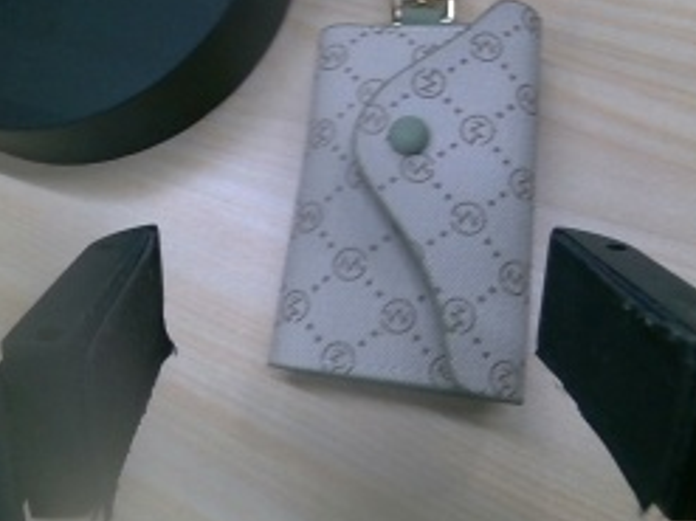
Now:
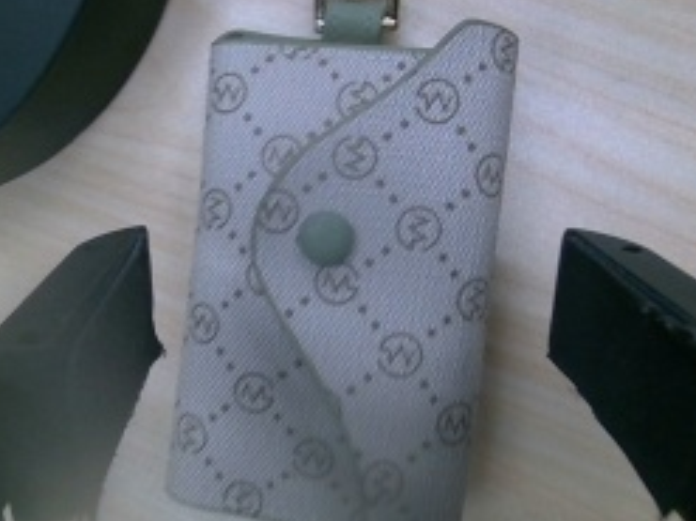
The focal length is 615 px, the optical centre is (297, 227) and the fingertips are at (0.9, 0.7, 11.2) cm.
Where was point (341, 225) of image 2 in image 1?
[420, 126]
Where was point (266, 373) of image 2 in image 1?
[360, 247]
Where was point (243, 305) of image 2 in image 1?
[343, 195]
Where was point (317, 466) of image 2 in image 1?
[401, 322]
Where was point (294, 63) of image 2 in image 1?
[381, 36]
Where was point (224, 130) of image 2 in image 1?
[329, 81]
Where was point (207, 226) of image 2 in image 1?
[314, 147]
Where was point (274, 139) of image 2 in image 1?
[367, 82]
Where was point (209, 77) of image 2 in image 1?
[317, 53]
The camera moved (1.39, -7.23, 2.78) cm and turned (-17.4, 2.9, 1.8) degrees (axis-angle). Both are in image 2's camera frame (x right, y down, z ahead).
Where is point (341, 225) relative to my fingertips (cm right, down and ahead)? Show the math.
Match in image 1: (420, 126)
Lens distortion: small
Without the rotation = (420, 126) rotated by (17.4, -2.9, -1.8) degrees = (392, -85)
Disparity in y = -85 - 225 = -310 px
Pixels from centre = -85 - 227 = -312 px
Depth = (focal length × move down - pixels from centre × move ahead) / disparity = (615 × (-7.23) - (-312) × 2.78) / (-310) = (-4446.45 - (-867.36)) / (-310) = -3579.09 / (-310) = 11.5 cm
Right of the camera = (x - centre x) × depth / focal length = (341 - 297) × 11.5 / 615 = 0.8 cm
Down from the camera = (y - centre y) × depth / focal length = (225 - 227) × 11.5 / 615 = 0.0 cm
Offset = (right, down, depth) - fingertips = (0.8, 0.0, 11.5) - (0.9, 0.7, 11.2) = (-0.1, -0.7, 0.3) cm
Would the fingertips close on that exact spot? yes
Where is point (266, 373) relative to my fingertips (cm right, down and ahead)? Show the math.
Match in image 1: (360, 247)
Lens distortion: small
Without the rotation = (360, 247) rotated by (17.4, -2.9, -1.8) degrees = (328, 55)
Disparity in y = 55 - 373 = -318 px
Pixels from centre = 55 - 227 = -172 px
Depth = (focal length × move down - pixels from centre × move ahead) / disparity = (615 × (-7.23) - (-172) × 2.78) / (-318) = (-4446.45 - (-478.16)) / (-318) = -3968.29 / (-318) = 12.5 cm
Right of the camera = (x - centre x) × depth / focal length = (266 - 297) × 12.5 / 615 = -0.6 cm
Down from the camera = (y - centre y) × depth / focal length = (373 - 227) × 12.5 / 615 = 3.0 cm
Offset = (right, down, depth) - fingertips = (-0.6, 3.0, 12.5) - (0.9, 0.7, 11.2) = (-1.5, 2.3, 1.3) cm
Would the fingertips close on that exact spot? no
